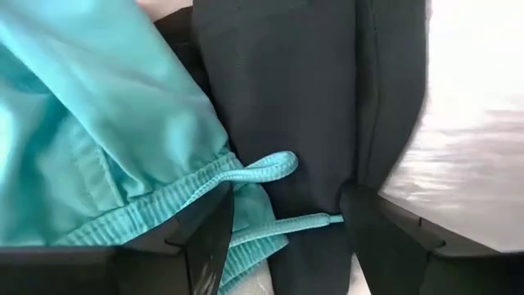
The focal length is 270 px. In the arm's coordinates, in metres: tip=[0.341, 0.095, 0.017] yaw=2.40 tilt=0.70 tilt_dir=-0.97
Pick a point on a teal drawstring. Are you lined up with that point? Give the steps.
Teal drawstring: pixel (262, 176)
Where the gripper would land if it went straight down: (294, 191)
Gap right in the image ~ -0.007 m
Gap up in the image ~ 0.009 m
Image right, in the arm's axes = (cos(yaw), sin(yaw)) = (cos(2.40), sin(2.40)) = (-0.737, 0.675)
Image up, in the arm's axes = (-sin(yaw), cos(yaw)) = (-0.675, -0.737)
Move = gap right * image right + gap up * image up = -0.007 * (-0.737, 0.675) + 0.009 * (-0.675, -0.737) = (-0.001, -0.011) m
New position = tip + move = (0.341, 0.095) + (-0.001, -0.011) = (0.340, 0.084) m
Length of the move = sqrt((-0.001)**2 + (-0.011)**2) = 0.011 m
Lined up (within 0.02 m)? 0.011 < 0.02, so yes
